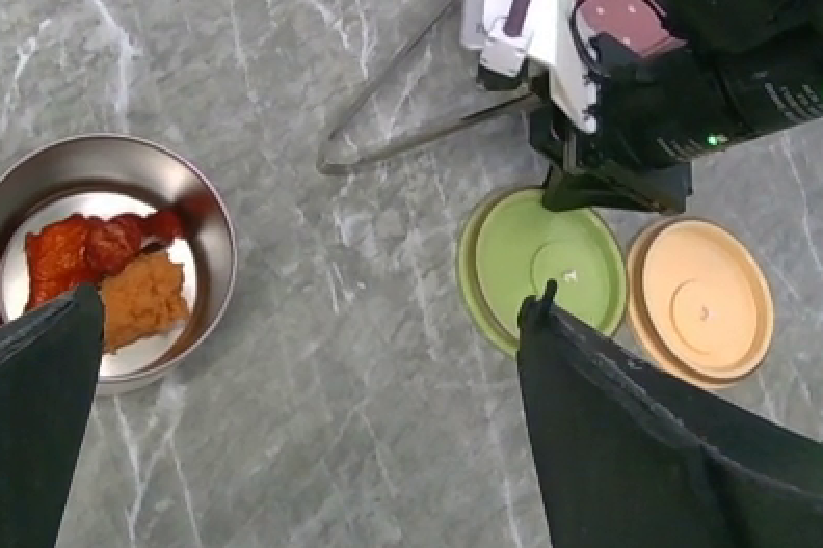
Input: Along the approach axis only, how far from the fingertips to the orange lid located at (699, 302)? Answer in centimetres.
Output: 21.5 centimetres.
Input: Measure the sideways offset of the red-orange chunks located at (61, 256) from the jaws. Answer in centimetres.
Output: Left: 12.7 centimetres.
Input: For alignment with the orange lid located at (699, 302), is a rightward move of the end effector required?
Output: Yes.
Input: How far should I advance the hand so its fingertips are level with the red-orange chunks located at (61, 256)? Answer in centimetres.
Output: 14.6 centimetres.
